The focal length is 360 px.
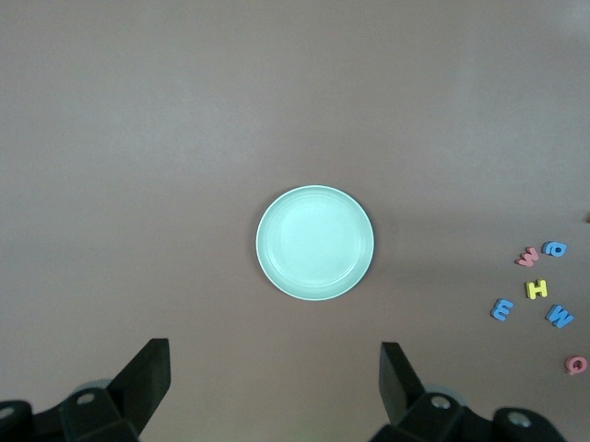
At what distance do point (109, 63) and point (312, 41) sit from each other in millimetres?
339

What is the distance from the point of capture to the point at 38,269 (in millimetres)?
645

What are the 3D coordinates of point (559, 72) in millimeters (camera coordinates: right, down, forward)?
(430, -252, 584)

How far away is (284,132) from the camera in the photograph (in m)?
0.604

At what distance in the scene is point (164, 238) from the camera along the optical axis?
0.634 m

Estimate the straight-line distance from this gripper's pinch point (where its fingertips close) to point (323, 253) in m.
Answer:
0.469

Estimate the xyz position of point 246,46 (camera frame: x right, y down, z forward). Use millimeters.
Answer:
(-84, -293, 584)

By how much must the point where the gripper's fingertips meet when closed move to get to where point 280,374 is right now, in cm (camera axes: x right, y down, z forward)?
(-2.2, 21.9, 50.6)

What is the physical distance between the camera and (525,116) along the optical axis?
0.595 meters

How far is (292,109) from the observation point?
59.8 cm

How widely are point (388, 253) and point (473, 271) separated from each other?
0.157 metres

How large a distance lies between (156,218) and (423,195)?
46.9 centimetres

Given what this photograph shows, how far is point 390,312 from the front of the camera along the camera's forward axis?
650 mm

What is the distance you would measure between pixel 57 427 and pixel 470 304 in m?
0.672

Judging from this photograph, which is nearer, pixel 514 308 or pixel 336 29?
pixel 336 29

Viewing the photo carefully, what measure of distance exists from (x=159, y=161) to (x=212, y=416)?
19.35 inches

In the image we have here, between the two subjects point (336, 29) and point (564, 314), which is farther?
point (564, 314)

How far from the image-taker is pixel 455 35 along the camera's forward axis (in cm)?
57.7

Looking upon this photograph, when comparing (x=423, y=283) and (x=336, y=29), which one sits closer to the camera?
(x=336, y=29)

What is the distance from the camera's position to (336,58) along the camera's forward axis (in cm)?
58.5

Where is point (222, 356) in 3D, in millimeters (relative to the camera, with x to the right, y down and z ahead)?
(-141, 247, 667)

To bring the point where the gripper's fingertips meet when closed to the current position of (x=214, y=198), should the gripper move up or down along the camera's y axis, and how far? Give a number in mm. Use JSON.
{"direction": "up", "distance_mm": 108}

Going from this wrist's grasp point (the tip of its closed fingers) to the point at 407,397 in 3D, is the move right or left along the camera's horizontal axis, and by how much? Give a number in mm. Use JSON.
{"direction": "right", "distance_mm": 46}

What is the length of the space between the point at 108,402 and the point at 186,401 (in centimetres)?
66.6

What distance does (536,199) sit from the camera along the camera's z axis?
0.615 metres
